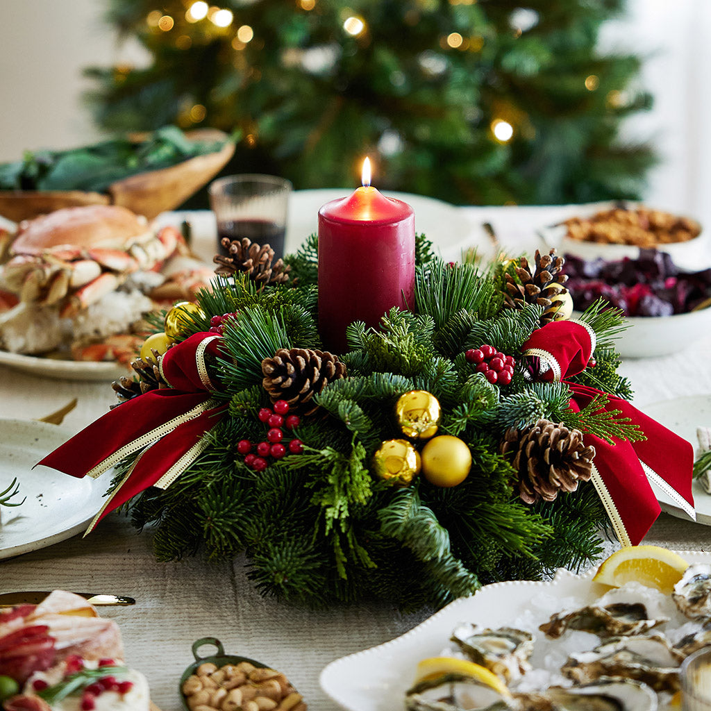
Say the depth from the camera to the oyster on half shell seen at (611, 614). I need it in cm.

Estimated at 77.3 cm.

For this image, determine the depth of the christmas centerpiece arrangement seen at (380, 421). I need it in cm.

86.3 cm from the camera.

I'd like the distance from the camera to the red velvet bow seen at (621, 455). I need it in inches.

35.2 in, roughly.

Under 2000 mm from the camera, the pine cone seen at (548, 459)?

yes

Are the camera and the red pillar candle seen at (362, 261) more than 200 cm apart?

no

